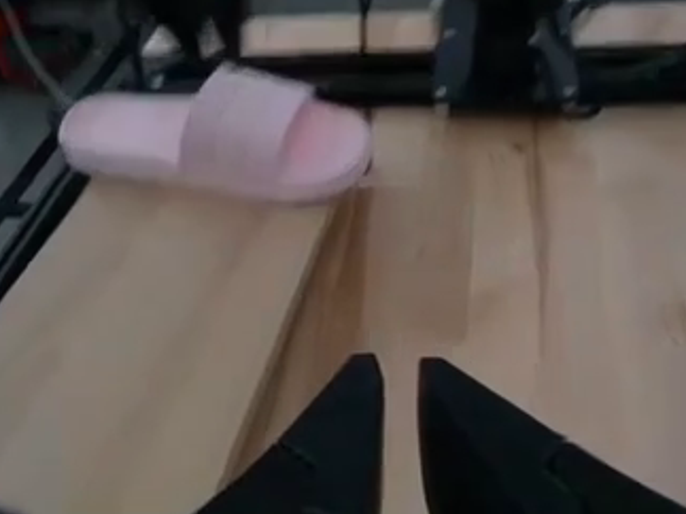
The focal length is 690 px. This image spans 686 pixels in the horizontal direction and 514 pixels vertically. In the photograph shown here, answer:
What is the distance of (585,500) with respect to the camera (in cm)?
6.2

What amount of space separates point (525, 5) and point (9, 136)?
2241mm

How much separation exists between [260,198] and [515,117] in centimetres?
24.9

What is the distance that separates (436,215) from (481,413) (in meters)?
0.45

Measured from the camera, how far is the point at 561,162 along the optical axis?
0.56 metres

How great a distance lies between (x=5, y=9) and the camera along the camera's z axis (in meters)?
2.49

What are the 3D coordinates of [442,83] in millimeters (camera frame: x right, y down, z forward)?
(88, -152, 613)

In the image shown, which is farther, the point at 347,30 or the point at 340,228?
the point at 347,30

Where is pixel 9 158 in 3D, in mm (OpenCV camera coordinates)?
(-1109, -327, 2278)

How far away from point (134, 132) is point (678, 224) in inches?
15.96

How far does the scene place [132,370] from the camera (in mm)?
400

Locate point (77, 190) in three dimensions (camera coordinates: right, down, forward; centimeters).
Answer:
(-21.6, -5.4, 55.9)

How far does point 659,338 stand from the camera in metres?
0.42

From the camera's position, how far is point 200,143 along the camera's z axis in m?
0.47

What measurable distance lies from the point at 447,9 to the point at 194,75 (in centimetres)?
26.2

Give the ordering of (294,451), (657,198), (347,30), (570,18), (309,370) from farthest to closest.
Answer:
1. (347,30)
2. (570,18)
3. (657,198)
4. (309,370)
5. (294,451)

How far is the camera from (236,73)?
51.7 centimetres

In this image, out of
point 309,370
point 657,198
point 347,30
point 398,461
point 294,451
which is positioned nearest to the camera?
point 294,451

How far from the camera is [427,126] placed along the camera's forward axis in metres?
0.61

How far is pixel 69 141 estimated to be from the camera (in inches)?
20.78

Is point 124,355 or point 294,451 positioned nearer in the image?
point 294,451

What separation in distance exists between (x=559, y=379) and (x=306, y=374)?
15.4 centimetres

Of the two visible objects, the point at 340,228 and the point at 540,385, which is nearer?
the point at 540,385
